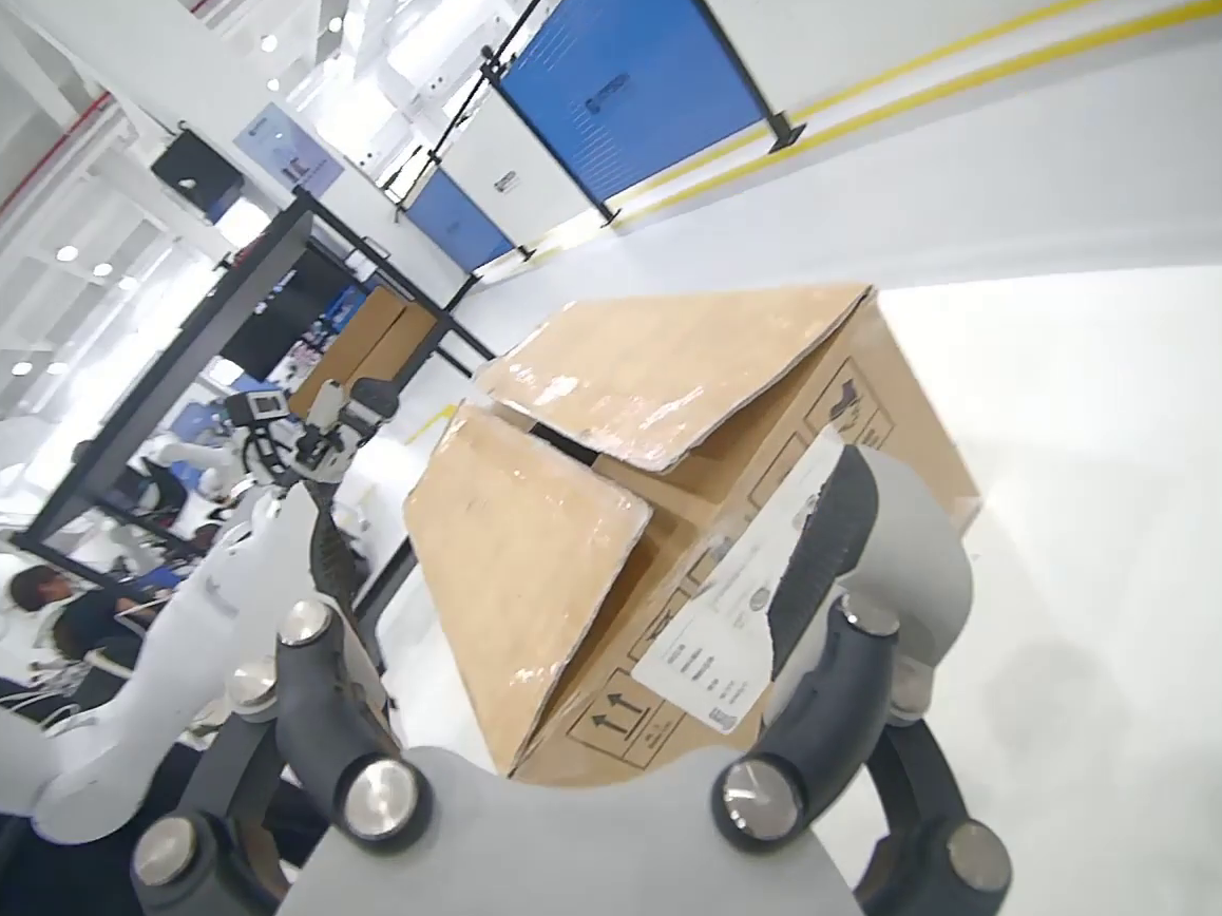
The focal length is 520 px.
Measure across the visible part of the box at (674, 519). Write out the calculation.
Real span ~ 28.6 cm
Endpoints: (438, 609), (937, 420)
Span in pixels = sqrt((937 - 438)**2 + (609 - 420)**2) = 534 px
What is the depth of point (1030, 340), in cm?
30.4
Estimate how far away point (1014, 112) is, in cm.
129.3
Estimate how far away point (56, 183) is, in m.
3.90
